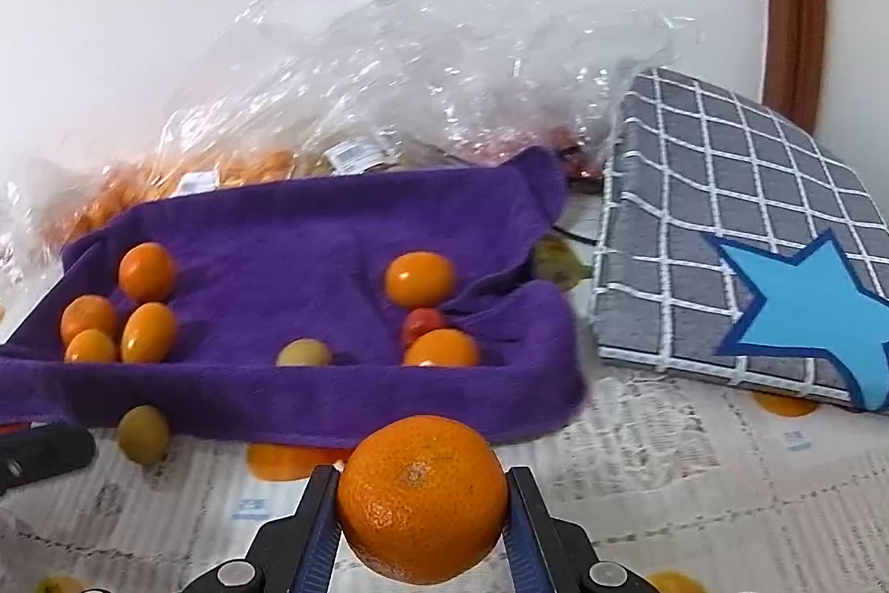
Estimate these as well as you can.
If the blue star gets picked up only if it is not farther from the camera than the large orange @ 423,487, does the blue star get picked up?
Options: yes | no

no

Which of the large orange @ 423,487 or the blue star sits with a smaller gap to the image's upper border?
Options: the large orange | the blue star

the blue star

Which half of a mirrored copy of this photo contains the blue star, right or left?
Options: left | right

left

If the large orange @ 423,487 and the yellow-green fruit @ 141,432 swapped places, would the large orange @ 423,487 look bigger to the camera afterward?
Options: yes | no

no

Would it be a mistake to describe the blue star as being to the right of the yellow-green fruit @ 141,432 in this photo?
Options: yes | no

no

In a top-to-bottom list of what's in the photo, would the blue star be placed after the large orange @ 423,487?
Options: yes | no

no

